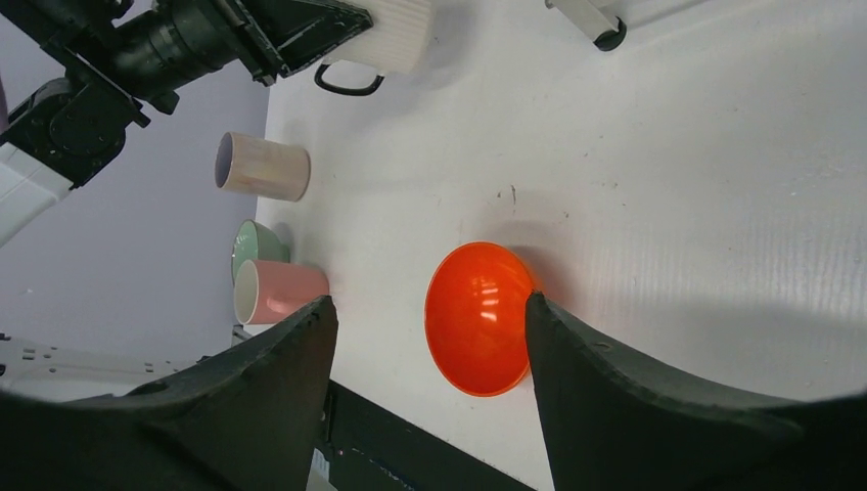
Q1. The cup @ (263, 168), length end to end? Use a full sentence.
A1. At full length, the cup @ (263, 168) measures close to 13.4 cm.

Q2. The cup @ (263, 168): how wide? Use a full sentence.
A2. Edge to edge, the cup @ (263, 168) spans 7.8 cm.

Q3. So how far is the glossy red-orange round bowl @ (483, 285) from the cup @ (263, 168)? Use a full sentence.
A3. distance from the glossy red-orange round bowl @ (483, 285) to the cup @ (263, 168) is roughly 41.9 cm

